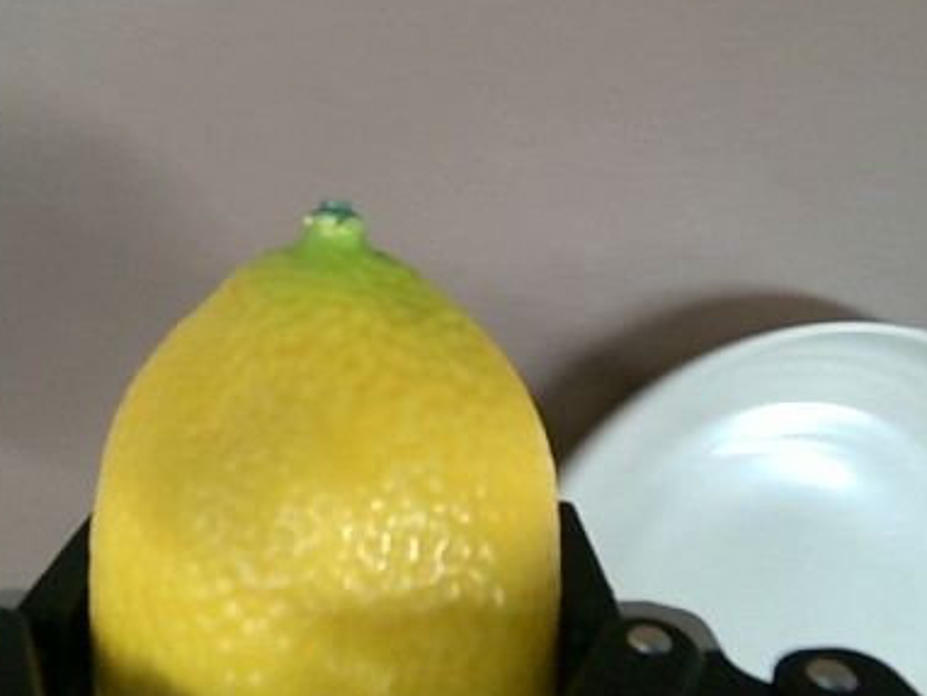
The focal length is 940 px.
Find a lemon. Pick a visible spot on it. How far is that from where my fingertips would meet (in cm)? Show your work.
Where the fingertips would meet: pixel (339, 567), depth ≈ 16.4 cm
Lemon: pixel (323, 534), depth ≈ 9.9 cm
Forward = object depth - fingertip depth = 9.9 - 16.4 = -6.5 cm
Right of the fingertips ≈ 0.2 cm
Down from the fingertips ≈ -2.8 cm
Straight-line distance = sqrt(forward^2 + right^2 + down^2) = sqrt((-6.5)^2 + 0.2^2 + (-2.8)^2) = 7.1 cm
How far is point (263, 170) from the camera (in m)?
0.252
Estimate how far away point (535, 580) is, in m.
0.111
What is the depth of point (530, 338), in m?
0.266
